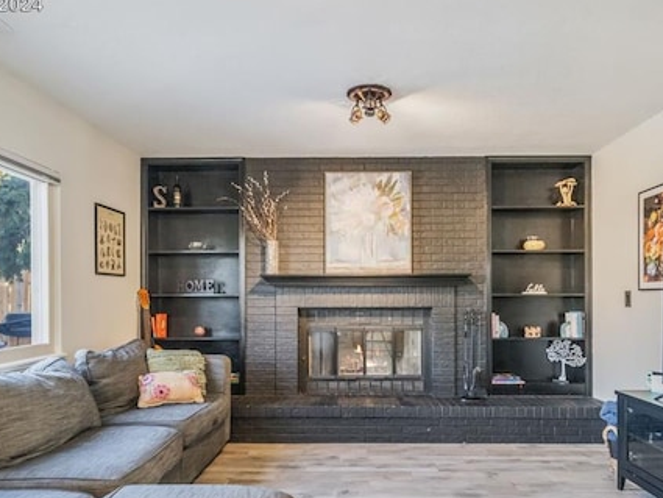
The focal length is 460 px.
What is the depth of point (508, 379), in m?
4.20
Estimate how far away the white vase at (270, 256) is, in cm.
413.7
